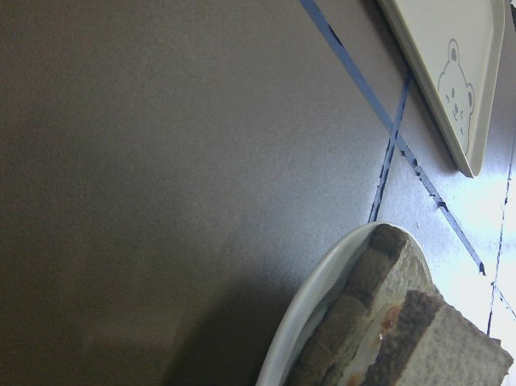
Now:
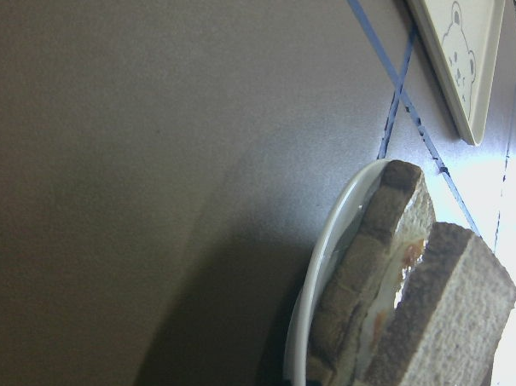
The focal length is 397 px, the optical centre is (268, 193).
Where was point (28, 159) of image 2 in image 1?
[40, 268]
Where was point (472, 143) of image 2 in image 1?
[470, 176]
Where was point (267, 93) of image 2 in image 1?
[262, 165]
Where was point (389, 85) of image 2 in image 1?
[384, 134]
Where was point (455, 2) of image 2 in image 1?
[451, 40]
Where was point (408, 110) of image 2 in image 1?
[403, 154]
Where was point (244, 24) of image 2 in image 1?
[239, 106]
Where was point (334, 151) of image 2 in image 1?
[329, 207]
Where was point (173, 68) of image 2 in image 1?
[172, 160]
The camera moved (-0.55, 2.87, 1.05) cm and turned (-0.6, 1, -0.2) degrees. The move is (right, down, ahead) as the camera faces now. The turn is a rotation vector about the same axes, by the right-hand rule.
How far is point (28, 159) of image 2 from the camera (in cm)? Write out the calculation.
Match in image 1: (40, 268)
Lens distortion: small
Corrected for the turn = (40, 268) rotated by (0.6, -1, 0.2) degrees = (31, 264)
Parallax in y = 264 - 159 = 105 px
Pixels from centre = 264 - 193 = 71 px
Depth = (focal length × move down - pixels from centre × move ahead) / parallax = (397 × 2.87 - 71 × 1.05) / 105 = (1139.39 - 74.55) / 105 = 1064.84 / 105 = 10.1 cm
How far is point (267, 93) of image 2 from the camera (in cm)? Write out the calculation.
Match in image 1: (262, 165)
Lens distortion: small
Corrected for the turn = (262, 165) rotated by (0.6, -1, 0.2) degrees = (255, 161)
Parallax in y = 161 - 93 = 68 px
Pixels from centre = 161 - 193 = -32 px
Depth = (focal length × move down - pixels from centre × move ahead) / parallax = (397 × 2.87 - (-32) × 1.05) / 68 = (1139.39 - (-33.6)) / 68 = 1172.99 / 68 = 17.2 cm
